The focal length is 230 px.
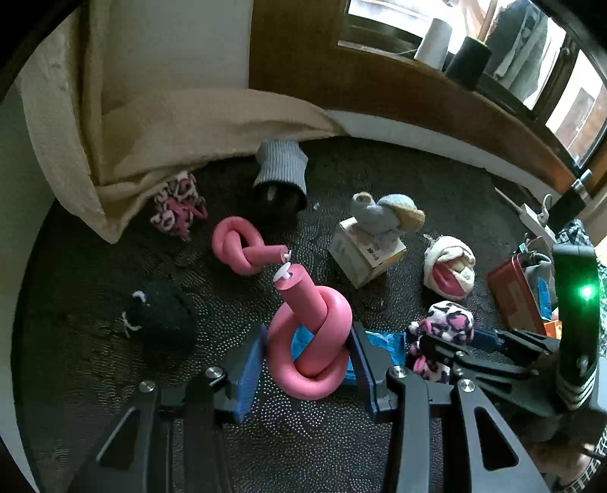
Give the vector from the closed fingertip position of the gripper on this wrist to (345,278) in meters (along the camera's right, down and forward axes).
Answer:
(0.038, -0.023, 0.091)

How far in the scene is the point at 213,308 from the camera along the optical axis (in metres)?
0.191

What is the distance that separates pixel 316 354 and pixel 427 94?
41.6cm

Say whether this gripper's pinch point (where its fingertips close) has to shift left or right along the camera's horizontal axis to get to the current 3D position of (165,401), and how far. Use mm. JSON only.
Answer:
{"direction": "left", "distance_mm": 50}

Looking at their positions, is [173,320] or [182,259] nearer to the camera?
[173,320]

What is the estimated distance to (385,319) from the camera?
8.17 inches

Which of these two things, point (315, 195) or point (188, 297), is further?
point (315, 195)

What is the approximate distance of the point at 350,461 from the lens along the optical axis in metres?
0.142

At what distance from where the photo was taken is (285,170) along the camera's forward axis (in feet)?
0.693

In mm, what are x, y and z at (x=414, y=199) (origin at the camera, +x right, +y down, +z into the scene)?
(151, -95, 293)

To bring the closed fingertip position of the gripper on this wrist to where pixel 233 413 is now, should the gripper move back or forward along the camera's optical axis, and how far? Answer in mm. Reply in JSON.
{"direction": "back", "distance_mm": 69}

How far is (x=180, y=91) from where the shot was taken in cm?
20.4

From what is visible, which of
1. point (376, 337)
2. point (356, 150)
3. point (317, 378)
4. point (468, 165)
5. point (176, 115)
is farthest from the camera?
point (468, 165)

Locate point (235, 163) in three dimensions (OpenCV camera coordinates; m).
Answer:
(-0.094, -0.138, 0.279)

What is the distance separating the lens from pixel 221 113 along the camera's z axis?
23.1 centimetres

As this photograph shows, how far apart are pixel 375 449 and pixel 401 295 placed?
0.152m

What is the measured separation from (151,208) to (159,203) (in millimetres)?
45

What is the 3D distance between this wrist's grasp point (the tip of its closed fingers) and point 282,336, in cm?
1.8

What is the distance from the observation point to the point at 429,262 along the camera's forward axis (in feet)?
0.688

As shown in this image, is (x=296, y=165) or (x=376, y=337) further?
(x=296, y=165)

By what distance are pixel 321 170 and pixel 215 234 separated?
0.545 ft

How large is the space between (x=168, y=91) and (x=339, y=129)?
0.270m

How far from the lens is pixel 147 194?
0.220 m

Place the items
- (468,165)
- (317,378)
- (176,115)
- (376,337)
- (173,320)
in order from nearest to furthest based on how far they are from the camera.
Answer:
1. (317,378)
2. (173,320)
3. (376,337)
4. (176,115)
5. (468,165)

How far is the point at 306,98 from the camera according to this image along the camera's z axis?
283mm

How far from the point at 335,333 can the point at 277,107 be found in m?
0.294

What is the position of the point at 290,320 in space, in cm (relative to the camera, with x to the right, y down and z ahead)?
(-0.8, 2.8, 11.8)
